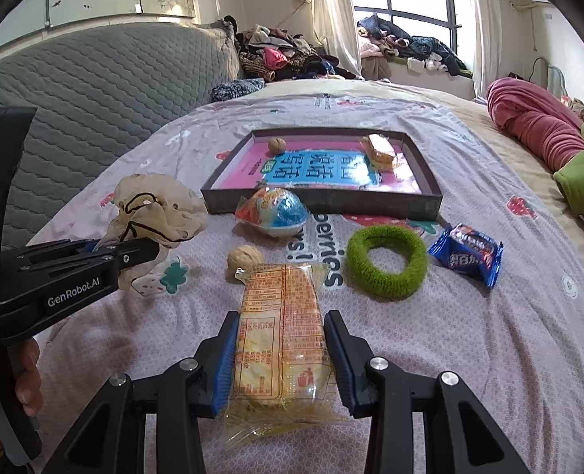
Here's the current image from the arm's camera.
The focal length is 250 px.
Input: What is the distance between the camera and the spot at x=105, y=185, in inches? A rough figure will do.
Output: Its depth is about 16 inches.
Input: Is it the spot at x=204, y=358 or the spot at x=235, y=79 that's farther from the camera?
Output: Probably the spot at x=235, y=79.
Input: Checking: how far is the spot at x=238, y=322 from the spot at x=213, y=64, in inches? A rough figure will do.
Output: Best guess: 58 inches.
